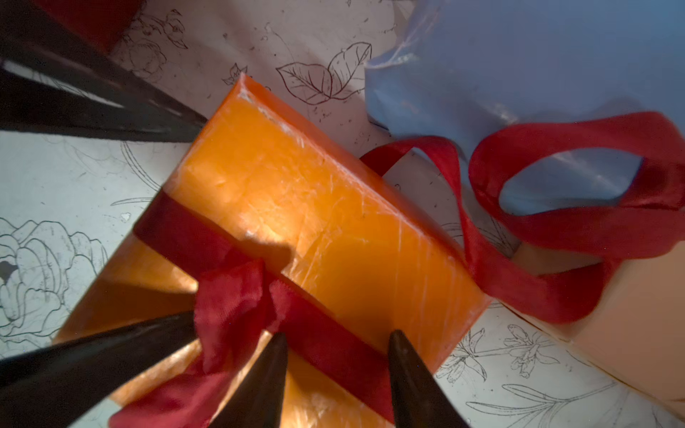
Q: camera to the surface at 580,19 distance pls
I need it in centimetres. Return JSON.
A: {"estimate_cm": 8.9}
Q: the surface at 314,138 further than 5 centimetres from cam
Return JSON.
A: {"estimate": true}
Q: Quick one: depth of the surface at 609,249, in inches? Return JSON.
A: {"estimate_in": 3.7}
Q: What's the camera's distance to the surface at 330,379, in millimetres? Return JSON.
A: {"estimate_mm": 96}
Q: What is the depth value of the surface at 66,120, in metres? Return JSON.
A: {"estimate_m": 0.086}
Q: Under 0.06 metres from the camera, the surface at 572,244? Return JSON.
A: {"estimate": false}
